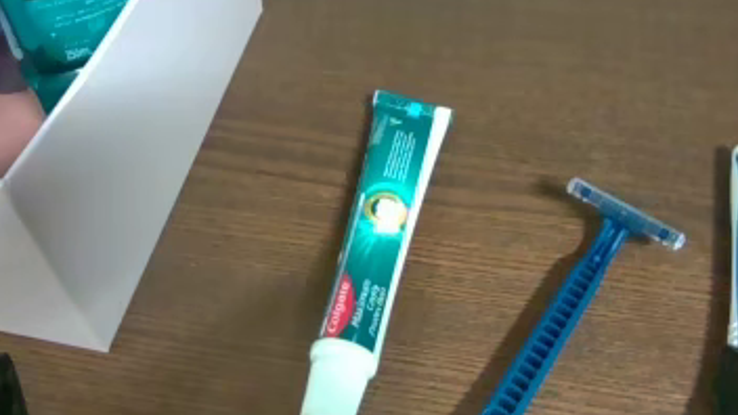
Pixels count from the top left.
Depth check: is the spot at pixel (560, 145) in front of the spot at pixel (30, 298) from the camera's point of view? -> No.
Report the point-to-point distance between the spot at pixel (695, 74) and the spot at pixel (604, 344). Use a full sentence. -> The estimated distance from the spot at pixel (604, 344) to the spot at pixel (695, 74) is 156 mm.
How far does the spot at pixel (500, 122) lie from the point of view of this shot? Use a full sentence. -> The estimated depth of the spot at pixel (500, 122) from the camera is 299 mm.
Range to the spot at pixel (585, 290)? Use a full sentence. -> The spot at pixel (585, 290) sits 244 mm from the camera.
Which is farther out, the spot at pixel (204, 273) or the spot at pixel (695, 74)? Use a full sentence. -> Between the spot at pixel (204, 273) and the spot at pixel (695, 74), the more distant from the lens is the spot at pixel (695, 74).
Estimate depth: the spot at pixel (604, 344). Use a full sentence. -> The distance between the camera and the spot at pixel (604, 344) comes out to 239 mm.
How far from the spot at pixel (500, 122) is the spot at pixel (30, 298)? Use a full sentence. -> The actual distance between the spot at pixel (30, 298) and the spot at pixel (500, 122) is close to 197 mm.
